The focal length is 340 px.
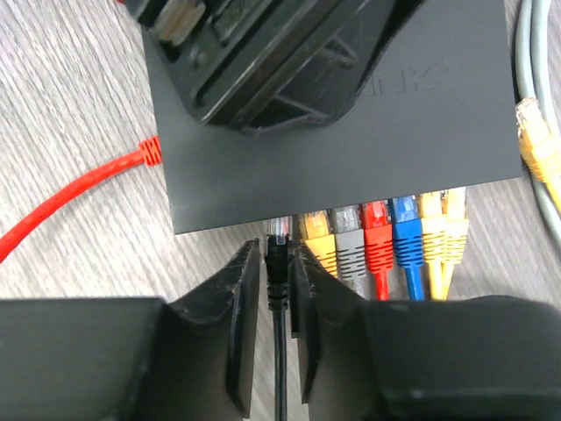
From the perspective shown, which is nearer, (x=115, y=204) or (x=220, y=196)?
(x=220, y=196)

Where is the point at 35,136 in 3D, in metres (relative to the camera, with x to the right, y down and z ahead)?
(-0.111, -0.033, 0.153)

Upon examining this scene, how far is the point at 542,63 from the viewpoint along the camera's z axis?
0.176 m

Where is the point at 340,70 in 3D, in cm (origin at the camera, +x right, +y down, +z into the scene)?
(1.7, -4.1, 10.1)

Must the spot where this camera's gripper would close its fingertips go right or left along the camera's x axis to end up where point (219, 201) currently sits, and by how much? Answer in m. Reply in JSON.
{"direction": "left", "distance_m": 0.022}

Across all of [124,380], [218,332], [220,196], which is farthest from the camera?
[220,196]

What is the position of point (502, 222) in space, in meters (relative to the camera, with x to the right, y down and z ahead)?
(0.119, 0.007, 0.184)

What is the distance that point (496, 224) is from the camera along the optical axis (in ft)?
0.602

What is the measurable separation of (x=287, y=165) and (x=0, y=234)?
131 millimetres

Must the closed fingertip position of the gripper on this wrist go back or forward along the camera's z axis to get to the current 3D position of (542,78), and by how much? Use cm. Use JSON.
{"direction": "forward", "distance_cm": 2.7}

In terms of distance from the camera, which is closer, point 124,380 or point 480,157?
point 124,380

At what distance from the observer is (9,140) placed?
151 millimetres

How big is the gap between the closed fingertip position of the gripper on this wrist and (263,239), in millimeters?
19

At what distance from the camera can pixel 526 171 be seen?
0.186m

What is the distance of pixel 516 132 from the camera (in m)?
0.155

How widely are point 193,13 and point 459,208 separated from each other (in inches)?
5.61

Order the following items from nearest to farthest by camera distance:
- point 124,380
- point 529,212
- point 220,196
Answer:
point 124,380
point 220,196
point 529,212

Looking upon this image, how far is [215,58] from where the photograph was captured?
0.062 meters

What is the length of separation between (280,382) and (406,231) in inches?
3.38

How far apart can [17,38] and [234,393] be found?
174 mm

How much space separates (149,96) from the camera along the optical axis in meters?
0.159

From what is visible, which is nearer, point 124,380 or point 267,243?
point 124,380

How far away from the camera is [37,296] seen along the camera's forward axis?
0.503 ft

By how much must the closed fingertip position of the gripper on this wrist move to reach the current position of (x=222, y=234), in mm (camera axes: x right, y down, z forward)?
(-26, -6, 15)

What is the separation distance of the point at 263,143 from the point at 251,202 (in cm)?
2.4

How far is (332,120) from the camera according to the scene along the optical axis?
0.130m

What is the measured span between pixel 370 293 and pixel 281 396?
61mm
